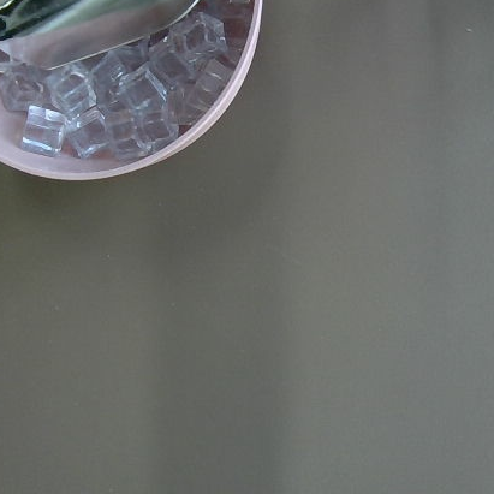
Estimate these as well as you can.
For my lab report, what is the width of the ice located at 41,138 in m?

0.023

How far into the scene is the ice located at 41,138, counting from the camera in m?

0.334

